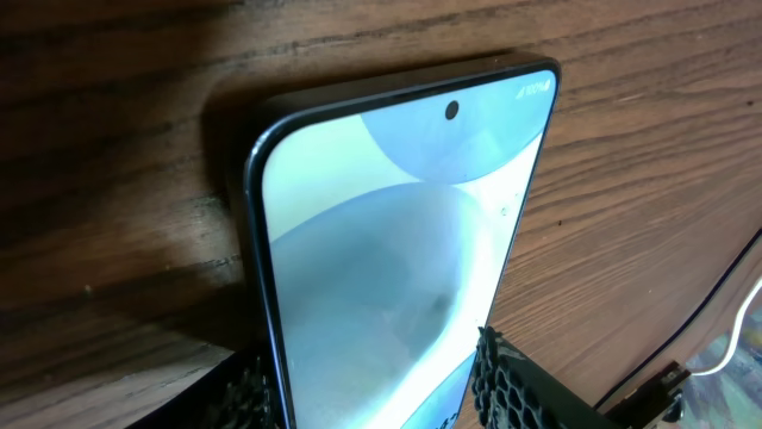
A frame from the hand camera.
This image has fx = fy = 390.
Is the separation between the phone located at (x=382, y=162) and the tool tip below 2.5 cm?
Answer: Nope.
